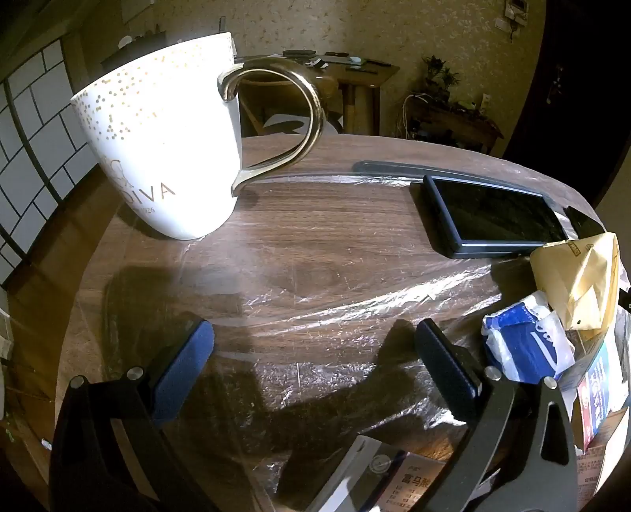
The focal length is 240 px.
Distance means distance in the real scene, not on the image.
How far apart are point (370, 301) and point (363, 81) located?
3.352 feet

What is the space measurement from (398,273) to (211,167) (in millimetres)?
111

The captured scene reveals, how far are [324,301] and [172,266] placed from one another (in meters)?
0.094

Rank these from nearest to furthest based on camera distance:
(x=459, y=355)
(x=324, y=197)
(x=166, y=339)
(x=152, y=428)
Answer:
(x=152, y=428) → (x=459, y=355) → (x=166, y=339) → (x=324, y=197)

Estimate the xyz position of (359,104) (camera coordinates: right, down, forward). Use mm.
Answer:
(327, -1056, 1430)

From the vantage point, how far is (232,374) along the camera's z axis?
0.317ft

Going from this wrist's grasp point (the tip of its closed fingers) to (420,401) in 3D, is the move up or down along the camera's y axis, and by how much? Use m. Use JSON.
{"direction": "down", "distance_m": 0.033}

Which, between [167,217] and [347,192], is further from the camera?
[347,192]

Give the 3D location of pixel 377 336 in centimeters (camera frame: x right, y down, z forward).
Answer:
(3.1, 3.9, 10.7)

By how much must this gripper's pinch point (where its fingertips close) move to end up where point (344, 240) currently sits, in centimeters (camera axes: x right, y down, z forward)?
(1.9, -4.4, 1.0)

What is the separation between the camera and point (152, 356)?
0.321 ft

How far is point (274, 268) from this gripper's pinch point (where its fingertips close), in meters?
0.035

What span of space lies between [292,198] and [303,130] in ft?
3.487

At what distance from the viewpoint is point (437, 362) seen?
0.261 feet

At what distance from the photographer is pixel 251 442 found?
0.079 metres

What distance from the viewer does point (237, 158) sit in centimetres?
11.9

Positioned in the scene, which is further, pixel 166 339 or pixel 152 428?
pixel 166 339

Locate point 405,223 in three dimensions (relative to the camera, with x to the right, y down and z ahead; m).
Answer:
(0.061, -0.021, 0.149)

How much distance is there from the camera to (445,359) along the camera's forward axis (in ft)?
0.243

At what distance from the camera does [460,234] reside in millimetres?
129

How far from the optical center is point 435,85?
1043 millimetres

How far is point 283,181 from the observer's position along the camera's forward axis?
6.82 inches

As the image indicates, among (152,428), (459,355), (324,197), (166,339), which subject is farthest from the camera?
(324,197)

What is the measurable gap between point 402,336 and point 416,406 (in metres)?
0.036

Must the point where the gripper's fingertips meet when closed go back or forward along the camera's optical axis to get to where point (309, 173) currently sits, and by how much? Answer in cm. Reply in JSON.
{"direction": "forward", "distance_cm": 4.8}

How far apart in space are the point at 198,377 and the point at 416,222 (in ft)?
0.515

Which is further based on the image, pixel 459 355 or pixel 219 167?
pixel 219 167
